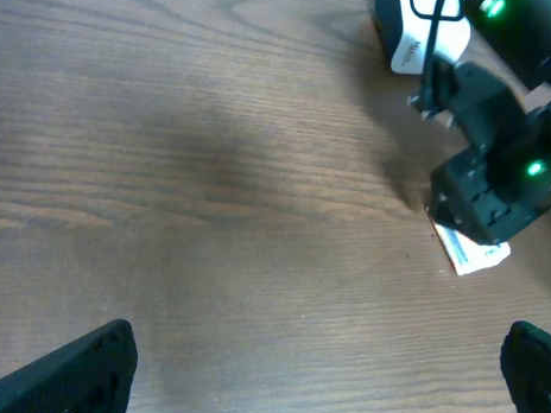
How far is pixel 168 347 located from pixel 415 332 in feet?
0.675

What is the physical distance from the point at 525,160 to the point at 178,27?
0.350 meters

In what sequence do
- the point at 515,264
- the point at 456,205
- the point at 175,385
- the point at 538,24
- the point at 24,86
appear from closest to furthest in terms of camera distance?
1. the point at 538,24
2. the point at 456,205
3. the point at 175,385
4. the point at 24,86
5. the point at 515,264

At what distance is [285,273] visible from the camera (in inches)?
13.00

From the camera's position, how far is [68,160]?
333mm

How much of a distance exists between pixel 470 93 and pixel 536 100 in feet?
0.564

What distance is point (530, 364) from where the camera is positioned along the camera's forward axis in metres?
0.078

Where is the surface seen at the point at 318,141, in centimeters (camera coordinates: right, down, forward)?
(4.4, -6.5, 38.6)

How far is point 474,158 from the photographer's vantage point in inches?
9.52

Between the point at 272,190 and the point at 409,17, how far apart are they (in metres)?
0.231

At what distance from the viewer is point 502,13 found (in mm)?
168

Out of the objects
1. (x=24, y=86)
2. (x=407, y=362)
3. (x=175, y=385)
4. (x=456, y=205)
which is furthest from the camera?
(x=24, y=86)

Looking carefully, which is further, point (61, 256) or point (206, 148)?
point (206, 148)

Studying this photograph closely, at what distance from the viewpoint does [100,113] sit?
35.4 cm

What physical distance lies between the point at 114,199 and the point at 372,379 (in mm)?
256

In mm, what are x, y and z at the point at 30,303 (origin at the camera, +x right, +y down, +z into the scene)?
(-170, 68, 289)

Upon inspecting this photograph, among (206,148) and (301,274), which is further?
(206,148)

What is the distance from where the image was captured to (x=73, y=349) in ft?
0.261

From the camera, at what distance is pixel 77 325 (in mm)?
289

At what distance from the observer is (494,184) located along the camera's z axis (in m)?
0.234

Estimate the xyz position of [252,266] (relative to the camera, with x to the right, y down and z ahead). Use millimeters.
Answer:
(-18, 50, 327)

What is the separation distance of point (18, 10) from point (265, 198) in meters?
0.284

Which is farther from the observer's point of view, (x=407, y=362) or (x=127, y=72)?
(x=127, y=72)
